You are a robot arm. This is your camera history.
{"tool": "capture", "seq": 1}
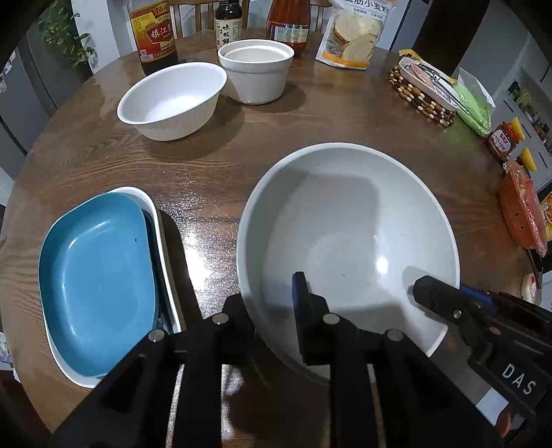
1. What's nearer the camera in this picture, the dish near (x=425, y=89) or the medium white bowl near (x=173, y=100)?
medium white bowl
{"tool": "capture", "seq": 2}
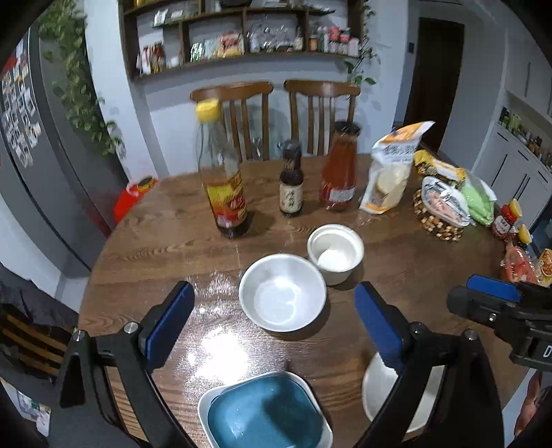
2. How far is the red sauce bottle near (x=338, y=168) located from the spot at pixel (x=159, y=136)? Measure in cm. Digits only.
130.2
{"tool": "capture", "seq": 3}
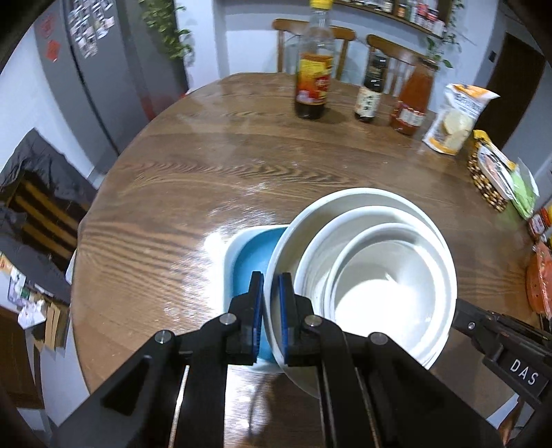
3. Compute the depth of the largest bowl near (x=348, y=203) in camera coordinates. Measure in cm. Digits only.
13.2
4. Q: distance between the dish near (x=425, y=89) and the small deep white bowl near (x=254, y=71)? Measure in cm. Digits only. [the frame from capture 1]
30.9
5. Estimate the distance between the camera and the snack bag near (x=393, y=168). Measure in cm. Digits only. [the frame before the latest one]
36.2
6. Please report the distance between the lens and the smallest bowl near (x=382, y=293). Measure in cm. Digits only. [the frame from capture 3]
12.9
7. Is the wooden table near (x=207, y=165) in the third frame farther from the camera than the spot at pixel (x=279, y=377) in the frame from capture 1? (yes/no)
Yes
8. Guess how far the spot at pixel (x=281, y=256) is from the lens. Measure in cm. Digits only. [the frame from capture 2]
31.1
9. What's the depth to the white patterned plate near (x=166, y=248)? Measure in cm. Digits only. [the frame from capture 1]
12.6
